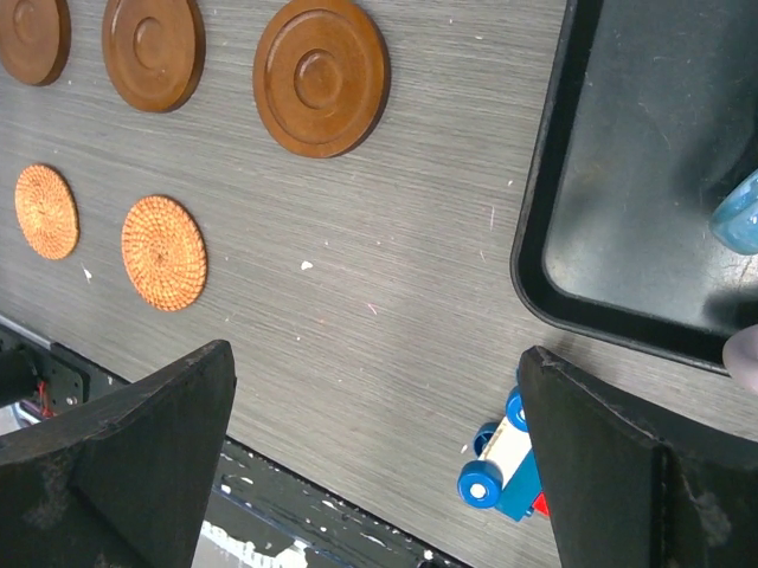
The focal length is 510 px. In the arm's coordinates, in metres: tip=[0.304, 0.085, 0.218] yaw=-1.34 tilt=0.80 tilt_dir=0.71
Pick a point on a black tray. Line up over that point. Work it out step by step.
Black tray: at (627, 275)
Going straight down, the gripper lands at: (509, 270)
Gap right in the picture ≈ 0.065 m
Gap up in the picture ≈ -0.002 m
Picture right, in the arm's axes = (cos(yaw), sin(yaw)) = (cos(-1.34), sin(-1.34)) = (0.229, -0.973)
Picture up, in the arm's axes = (-sin(yaw), cos(yaw)) = (0.973, 0.229)
Move = gap right × picture right + gap up × picture up = 0.065 × (0.229, -0.973) + (-0.002) × (0.973, 0.229) = (0.013, -0.064) m
New position = tip + move = (0.304, 0.085) + (0.013, -0.064) = (0.317, 0.021) m
Length of the move = √(0.013² + (-0.064)²) = 0.065 m
Lined up before the move (within 0.02 m)? 0.065 ≥ 0.02, so no
